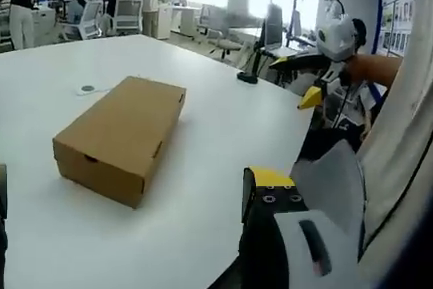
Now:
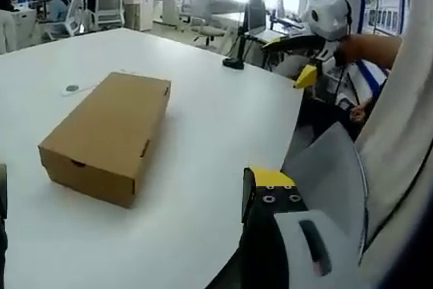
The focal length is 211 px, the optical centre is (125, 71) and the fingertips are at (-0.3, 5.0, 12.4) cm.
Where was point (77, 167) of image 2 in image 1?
[89, 162]
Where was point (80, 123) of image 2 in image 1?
[95, 121]
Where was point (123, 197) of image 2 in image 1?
[131, 196]
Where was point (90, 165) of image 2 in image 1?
[102, 161]
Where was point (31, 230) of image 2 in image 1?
[37, 224]
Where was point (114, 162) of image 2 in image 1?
[126, 160]
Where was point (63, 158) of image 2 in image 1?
[76, 153]
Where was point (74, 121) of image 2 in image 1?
[89, 119]
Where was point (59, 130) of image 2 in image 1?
[74, 126]
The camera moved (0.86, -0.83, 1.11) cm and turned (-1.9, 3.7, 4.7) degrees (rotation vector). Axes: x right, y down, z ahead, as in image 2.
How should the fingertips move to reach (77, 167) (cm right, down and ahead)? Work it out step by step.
In image 1: (89, 162)
Lens distortion: too large to triangulate
Estimated depth ≈ 27.7 cm
Right of the camera ≈ -7.0 cm
Down from the camera ≈ 13.9 cm
Offset = (right, down, depth) - fingertips = (-7.0, 13.9, 27.7) - (-0.3, 5.0, 12.4) = (-6.7, 8.9, 15.3) cm
Between the fingers? no
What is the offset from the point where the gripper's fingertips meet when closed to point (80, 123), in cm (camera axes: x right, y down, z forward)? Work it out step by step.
In image 1: (95, 121)
Lens distortion: small
Without the rotation = (95, 121) rotated by (1.9, -3.7, -4.7) degrees = (85, 117)
Disparity in y = 117 - 123 = -6 px, too small to triangulate
Estimated depth ≈ 34.9 cm
Right of the camera ≈ -7.8 cm
Down from the camera ≈ 9.0 cm
Offset = (right, down, depth) - fingertips = (-7.8, 9.0, 34.9) - (-0.3, 5.0, 12.4) = (-7.5, 4.0, 22.5) cm
Between the fingers? no
